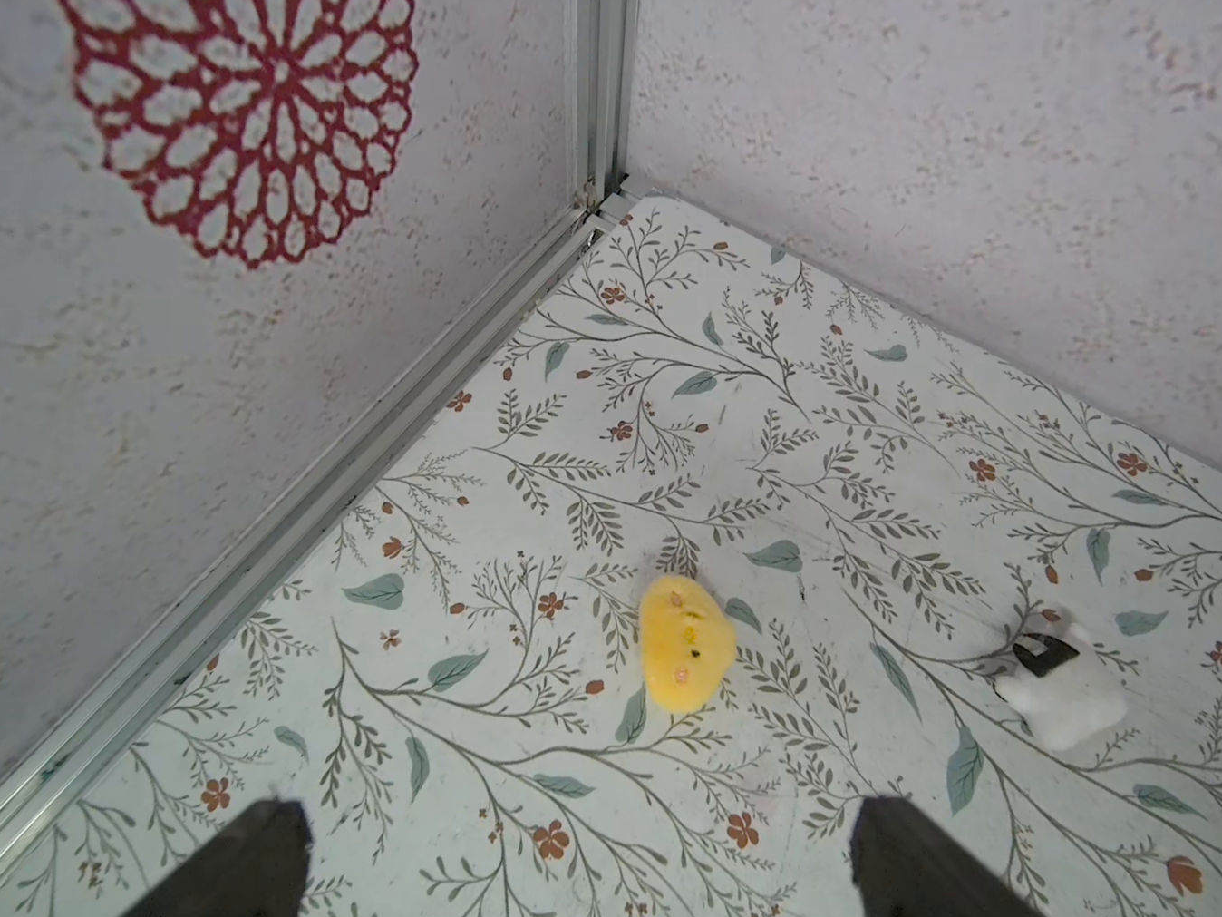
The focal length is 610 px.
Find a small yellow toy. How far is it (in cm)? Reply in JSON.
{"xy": [682, 625], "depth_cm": 30.0}
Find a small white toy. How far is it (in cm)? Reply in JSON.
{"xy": [1063, 693], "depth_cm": 29.0}
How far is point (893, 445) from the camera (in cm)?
37.9
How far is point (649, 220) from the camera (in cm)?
46.9
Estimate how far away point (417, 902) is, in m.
0.270
